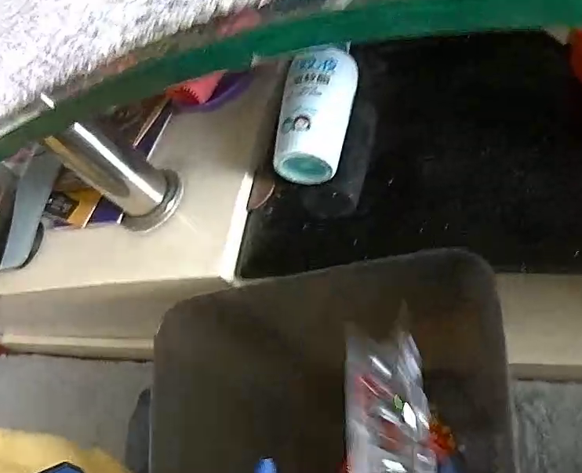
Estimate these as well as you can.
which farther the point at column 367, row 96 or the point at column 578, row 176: the point at column 367, row 96
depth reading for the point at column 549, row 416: 0.35 m
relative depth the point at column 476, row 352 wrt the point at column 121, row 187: -0.12 m
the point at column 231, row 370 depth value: 0.25 m
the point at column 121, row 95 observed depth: 0.13 m
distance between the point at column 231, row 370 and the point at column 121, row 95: 0.16 m
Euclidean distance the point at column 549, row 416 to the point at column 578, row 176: 0.23 m
